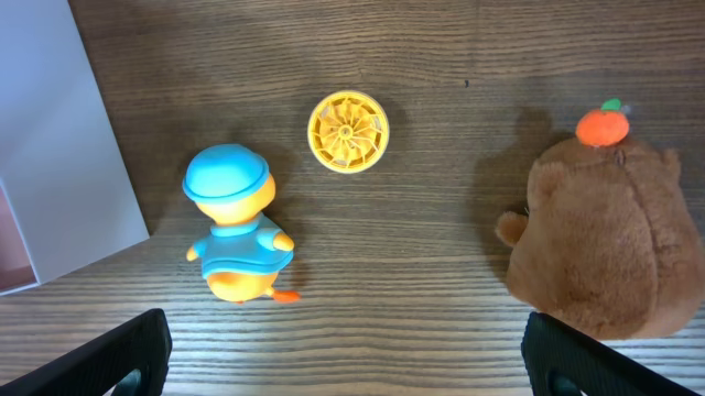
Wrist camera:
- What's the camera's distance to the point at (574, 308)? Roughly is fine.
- About 0.18 m.
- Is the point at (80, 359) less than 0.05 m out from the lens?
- No.
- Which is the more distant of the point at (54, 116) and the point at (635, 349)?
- The point at (635, 349).
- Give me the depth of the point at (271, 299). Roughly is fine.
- About 0.27 m.
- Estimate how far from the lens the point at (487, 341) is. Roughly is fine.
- About 0.26 m.
